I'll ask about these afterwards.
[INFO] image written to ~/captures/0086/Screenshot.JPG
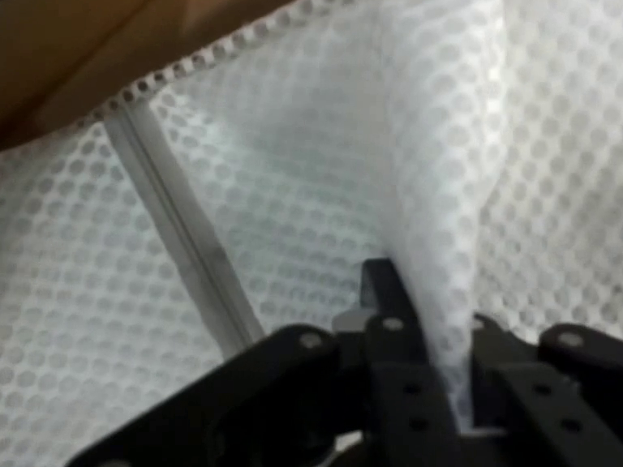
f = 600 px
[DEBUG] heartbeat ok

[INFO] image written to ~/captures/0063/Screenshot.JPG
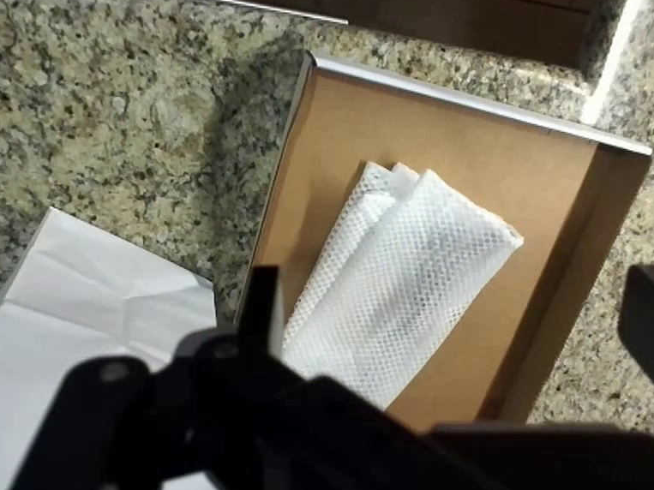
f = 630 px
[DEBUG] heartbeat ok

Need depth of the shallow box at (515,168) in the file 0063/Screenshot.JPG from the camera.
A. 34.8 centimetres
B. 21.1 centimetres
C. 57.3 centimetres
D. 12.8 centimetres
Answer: C. 57.3 centimetres
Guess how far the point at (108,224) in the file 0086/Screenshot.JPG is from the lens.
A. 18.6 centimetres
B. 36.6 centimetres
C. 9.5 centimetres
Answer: A. 18.6 centimetres
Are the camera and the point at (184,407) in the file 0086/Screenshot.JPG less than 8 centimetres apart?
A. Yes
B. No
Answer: B. No
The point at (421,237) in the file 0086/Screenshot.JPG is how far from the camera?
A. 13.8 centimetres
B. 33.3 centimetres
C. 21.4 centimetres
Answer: A. 13.8 centimetres
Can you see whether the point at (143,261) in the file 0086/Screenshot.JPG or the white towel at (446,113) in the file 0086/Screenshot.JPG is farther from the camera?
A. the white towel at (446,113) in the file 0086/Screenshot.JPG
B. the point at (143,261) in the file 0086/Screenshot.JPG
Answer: B. the point at (143,261) in the file 0086/Screenshot.JPG
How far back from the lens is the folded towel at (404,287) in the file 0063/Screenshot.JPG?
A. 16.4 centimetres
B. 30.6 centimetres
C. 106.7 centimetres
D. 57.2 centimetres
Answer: D. 57.2 centimetres
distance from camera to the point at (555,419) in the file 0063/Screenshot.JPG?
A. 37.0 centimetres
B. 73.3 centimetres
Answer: B. 73.3 centimetres
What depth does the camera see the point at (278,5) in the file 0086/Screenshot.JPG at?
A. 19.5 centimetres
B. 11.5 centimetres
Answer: A. 19.5 centimetres
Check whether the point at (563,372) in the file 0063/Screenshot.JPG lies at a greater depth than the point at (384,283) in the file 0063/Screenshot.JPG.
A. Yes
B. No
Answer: A. Yes
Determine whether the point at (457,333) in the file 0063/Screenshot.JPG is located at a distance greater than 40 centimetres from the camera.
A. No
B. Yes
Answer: B. Yes
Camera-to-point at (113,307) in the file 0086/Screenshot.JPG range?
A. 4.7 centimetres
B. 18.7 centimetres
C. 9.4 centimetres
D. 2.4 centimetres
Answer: B. 18.7 centimetres
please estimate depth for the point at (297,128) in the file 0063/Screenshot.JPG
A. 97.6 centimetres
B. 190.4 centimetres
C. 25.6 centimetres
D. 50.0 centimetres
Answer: D. 50.0 centimetres
